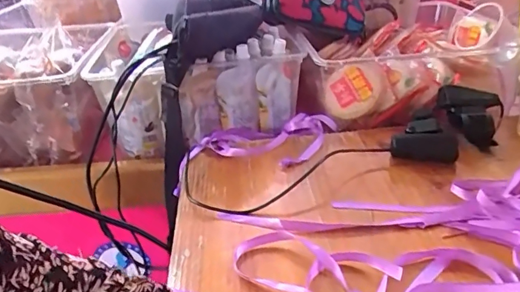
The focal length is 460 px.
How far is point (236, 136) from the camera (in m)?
0.569
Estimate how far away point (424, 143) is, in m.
0.507
